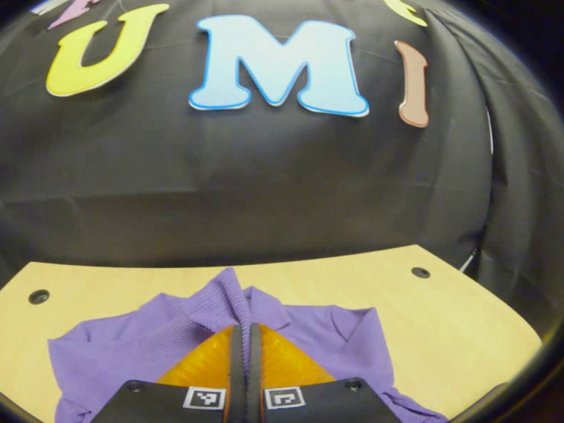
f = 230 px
What depth would a depth sensor at the camera report for point 141,134, in m? Leave out the unit. 0.380
Estimate depth: point 241,274. Use m. Leave out the unit. 0.480
Where along the depth axis is point 427,187, counting from the camera, in m? Leave out the unit. 0.625
How much extra depth does point 279,170 have over point 212,345, in m? Leave out the unit. 0.375
